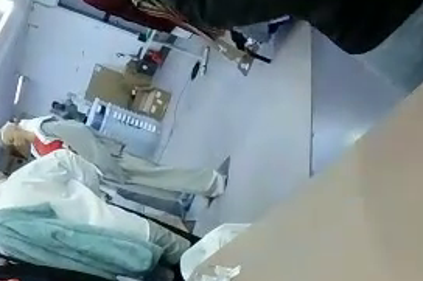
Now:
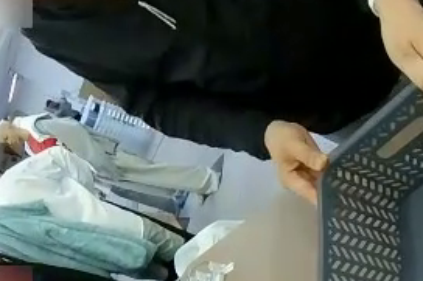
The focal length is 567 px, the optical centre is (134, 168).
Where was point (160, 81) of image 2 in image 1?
moved
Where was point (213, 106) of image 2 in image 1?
moved
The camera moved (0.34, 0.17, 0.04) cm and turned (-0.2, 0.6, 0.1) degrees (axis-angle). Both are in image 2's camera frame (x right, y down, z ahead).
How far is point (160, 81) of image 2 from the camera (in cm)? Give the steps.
Same point in image 1: it moved, so can't triangulate
Depth: about 85.3 cm
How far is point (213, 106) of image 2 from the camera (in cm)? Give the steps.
Same point in image 1: it moved, so can't triangulate
Depth: about 88.0 cm
